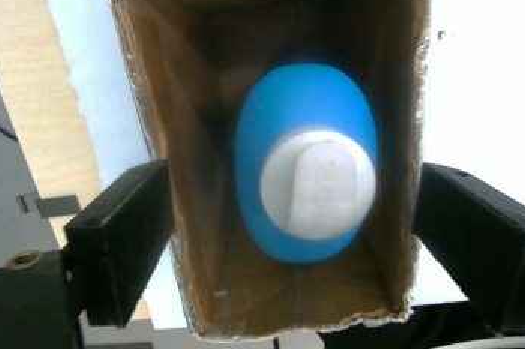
What gripper opening do I need for the white cap? Report lengths in mm.
around 31 mm
